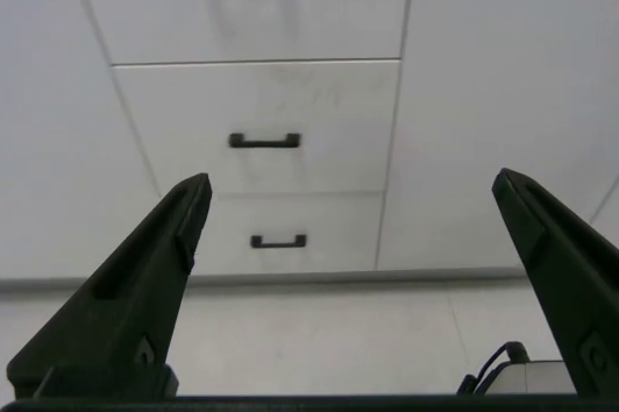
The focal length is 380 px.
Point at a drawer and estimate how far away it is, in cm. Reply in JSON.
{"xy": [325, 101], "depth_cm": 53.6}
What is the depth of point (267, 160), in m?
0.598
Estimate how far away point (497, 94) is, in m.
0.537
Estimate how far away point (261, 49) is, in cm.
49.0
